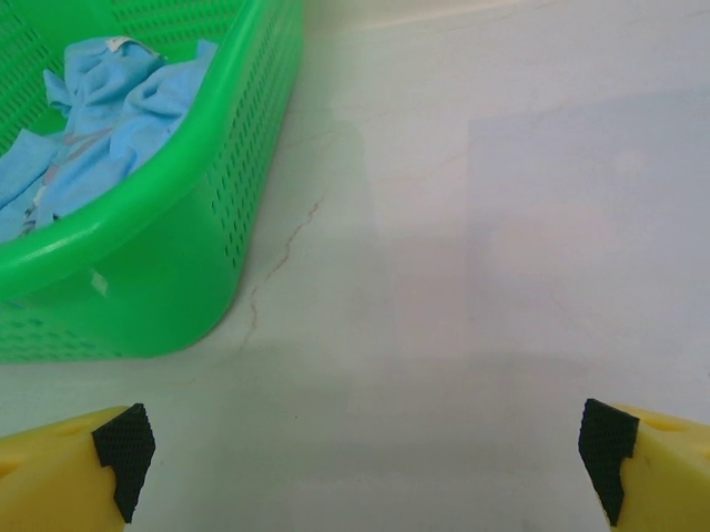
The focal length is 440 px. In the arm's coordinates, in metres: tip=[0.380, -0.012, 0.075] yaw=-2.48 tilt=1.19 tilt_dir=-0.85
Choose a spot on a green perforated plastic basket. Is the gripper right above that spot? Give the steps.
Green perforated plastic basket: pixel (212, 222)
Where the gripper would land: (393, 502)
Offset right in the image ≈ -0.056 m
Offset up in the image ≈ 0.083 m
Image right, in the arm's axes = (cos(yaw), sin(yaw)) = (cos(-2.48), sin(-2.48)) = (-0.789, -0.614)
Image up, in the arm's axes = (-sin(yaw), cos(yaw)) = (0.614, -0.789)
Move = offset right · image right + offset up · image up = -0.056 · (-0.789, -0.614) + 0.083 · (0.614, -0.789) = (0.095, -0.031) m
Target = tip + move = (0.380, -0.012) + (0.095, -0.031) = (0.475, -0.043) m
Length of the move = √(0.095² + (-0.031)²) = 0.100 m
Lined up (within 0.02 m)? 0.100 ≥ 0.02, so no
